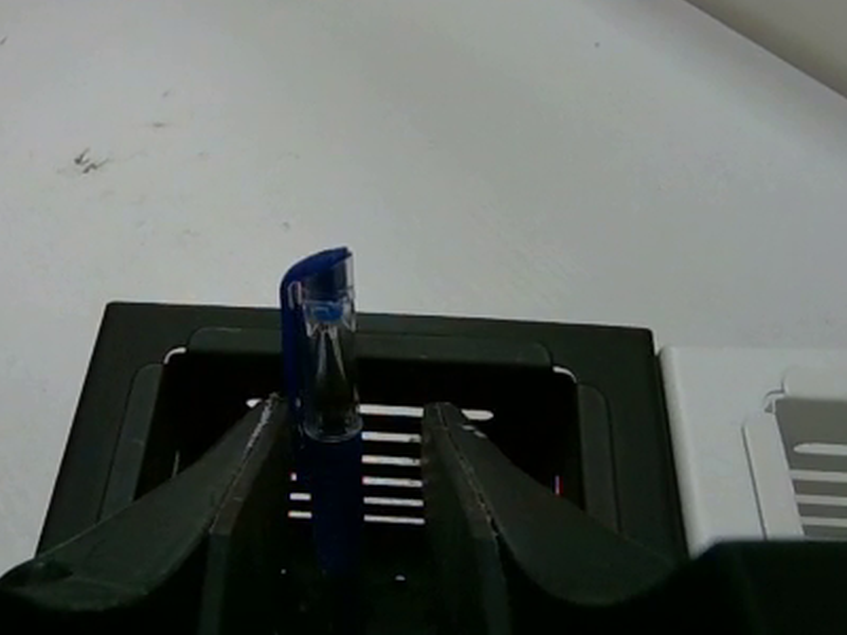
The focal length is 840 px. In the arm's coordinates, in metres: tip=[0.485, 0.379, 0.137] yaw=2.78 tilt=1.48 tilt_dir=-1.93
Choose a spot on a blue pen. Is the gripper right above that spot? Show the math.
Blue pen: pixel (320, 284)
Going straight down, the gripper lands at: (353, 420)
Error right in the image: about -0.004 m
Error up in the image: about 0.013 m
Image right, in the arm's axes = (cos(yaw), sin(yaw)) = (cos(2.78), sin(2.78)) = (-0.935, 0.354)
Image up, in the arm's axes = (-sin(yaw), cos(yaw)) = (-0.354, -0.935)
Move = error right * image right + error up * image up = -0.004 * (-0.935, 0.354) + 0.013 * (-0.354, -0.935) = (-0.001, -0.014) m
Target = tip + move = (0.485, 0.379) + (-0.001, -0.014) = (0.484, 0.365) m
Distance to move = sqrt((-0.001)^2 + (-0.014)^2) = 0.014 m
Lined up (within 0.02 m)? 0.014 < 0.02, so yes
